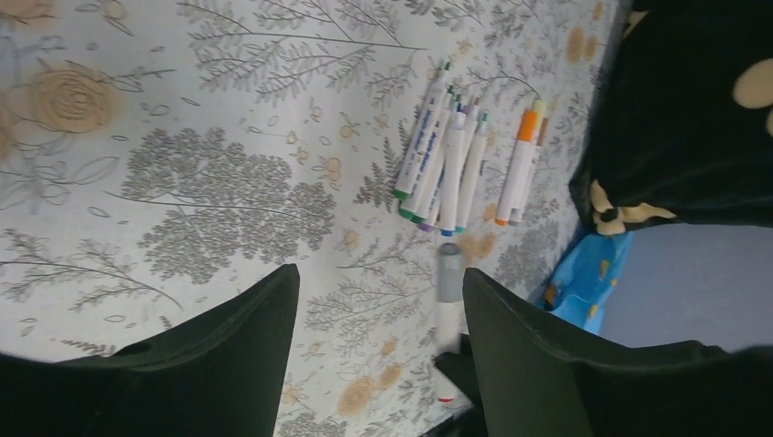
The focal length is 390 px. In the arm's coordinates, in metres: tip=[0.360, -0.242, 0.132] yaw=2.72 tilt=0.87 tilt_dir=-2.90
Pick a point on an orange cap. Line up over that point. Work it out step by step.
Orange cap: at (527, 126)
Where the gripper would land: (243, 196)
Offset right in the image ~ 0.298 m
Offset up in the image ~ 0.015 m
Image right, in the arm's axes = (cos(yaw), sin(yaw)) = (cos(2.72), sin(2.72)) = (-0.912, 0.409)
Image up, in the arm's axes = (-sin(yaw), cos(yaw)) = (-0.409, -0.912)
Move = offset right * image right + offset up * image up = 0.298 * (-0.912, 0.409) + 0.015 * (-0.409, -0.912) = (-0.278, 0.108) m
Target = tip + move = (0.360, -0.242) + (-0.278, 0.108) = (0.082, -0.134) m
Length of the move = sqrt((-0.278)**2 + 0.108**2) = 0.298 m
Lined up before the move (within 0.02 m)? 0.298 >= 0.02, so no
